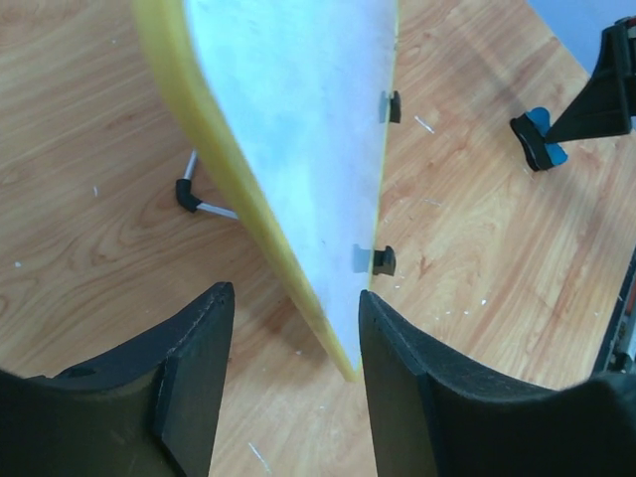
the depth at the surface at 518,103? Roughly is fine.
55 cm.

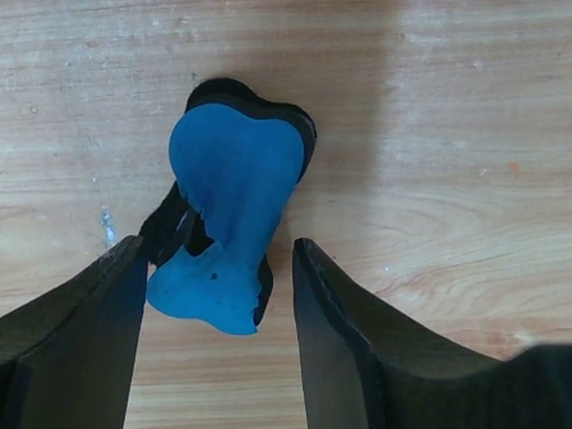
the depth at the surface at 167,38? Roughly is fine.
15 cm.

